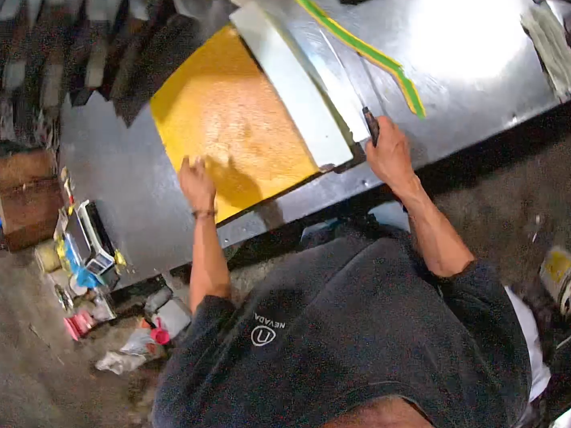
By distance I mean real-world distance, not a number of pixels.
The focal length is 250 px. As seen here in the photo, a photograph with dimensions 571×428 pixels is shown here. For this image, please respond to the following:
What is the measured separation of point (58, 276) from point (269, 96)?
2463mm

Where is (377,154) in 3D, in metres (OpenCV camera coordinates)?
(0.148, -0.094, 0.369)

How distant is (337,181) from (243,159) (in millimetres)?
215

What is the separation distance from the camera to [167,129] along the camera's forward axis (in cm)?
59.1

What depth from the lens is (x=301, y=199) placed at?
0.55 meters

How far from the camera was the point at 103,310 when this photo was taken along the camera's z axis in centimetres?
126.2

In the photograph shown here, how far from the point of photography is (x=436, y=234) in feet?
1.08

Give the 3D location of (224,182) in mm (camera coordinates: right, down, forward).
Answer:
(-144, -74, 573)

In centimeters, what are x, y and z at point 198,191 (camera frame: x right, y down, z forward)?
(-16.8, -4.4, 46.0)

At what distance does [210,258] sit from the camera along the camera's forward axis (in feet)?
1.37

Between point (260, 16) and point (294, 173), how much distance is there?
380 millimetres

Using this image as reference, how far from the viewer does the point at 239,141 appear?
53.7cm

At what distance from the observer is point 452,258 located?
322 mm

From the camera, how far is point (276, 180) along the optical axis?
529 millimetres

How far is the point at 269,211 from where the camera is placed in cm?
58.9
